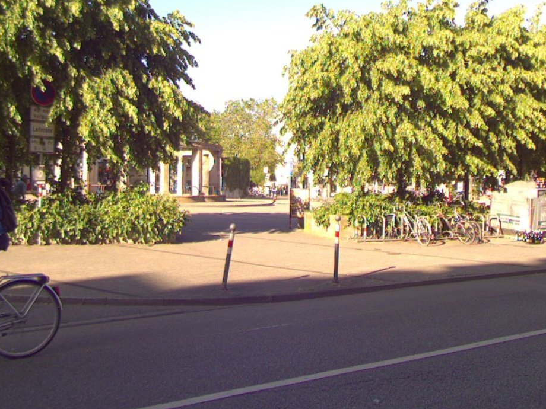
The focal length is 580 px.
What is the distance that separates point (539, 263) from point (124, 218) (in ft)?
29.9

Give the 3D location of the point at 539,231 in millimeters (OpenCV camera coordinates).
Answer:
(7927, 763, 17723)

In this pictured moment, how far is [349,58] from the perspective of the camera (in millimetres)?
15260

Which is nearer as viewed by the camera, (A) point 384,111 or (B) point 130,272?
(B) point 130,272

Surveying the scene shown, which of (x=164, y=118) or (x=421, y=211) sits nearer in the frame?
(x=164, y=118)

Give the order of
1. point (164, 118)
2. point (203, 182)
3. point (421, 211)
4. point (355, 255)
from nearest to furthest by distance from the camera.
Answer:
point (355, 255) → point (164, 118) → point (421, 211) → point (203, 182)

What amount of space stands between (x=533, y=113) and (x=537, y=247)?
4.50 meters

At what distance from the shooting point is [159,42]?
46.3 ft

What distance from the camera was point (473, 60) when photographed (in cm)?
1697

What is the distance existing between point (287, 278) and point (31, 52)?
24.0 feet

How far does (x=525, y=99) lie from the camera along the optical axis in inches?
689

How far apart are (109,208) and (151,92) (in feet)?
9.55

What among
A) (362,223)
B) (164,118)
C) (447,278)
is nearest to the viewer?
(447,278)

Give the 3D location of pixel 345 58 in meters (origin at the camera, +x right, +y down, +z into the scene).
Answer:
(1.92, -3.71, 15.34)

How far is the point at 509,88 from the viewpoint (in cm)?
1802

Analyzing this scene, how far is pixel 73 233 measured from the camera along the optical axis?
13475 millimetres

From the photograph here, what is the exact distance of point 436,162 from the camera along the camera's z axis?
52.1 ft

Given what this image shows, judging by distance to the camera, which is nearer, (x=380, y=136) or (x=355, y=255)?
(x=355, y=255)

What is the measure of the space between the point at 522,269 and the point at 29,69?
36.0ft

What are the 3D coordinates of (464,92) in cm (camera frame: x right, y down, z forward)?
(560, -317, 1714)

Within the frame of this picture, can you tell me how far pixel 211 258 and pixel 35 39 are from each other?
6.08 meters

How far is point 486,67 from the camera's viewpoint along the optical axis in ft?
53.2

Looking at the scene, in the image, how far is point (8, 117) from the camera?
12556 millimetres
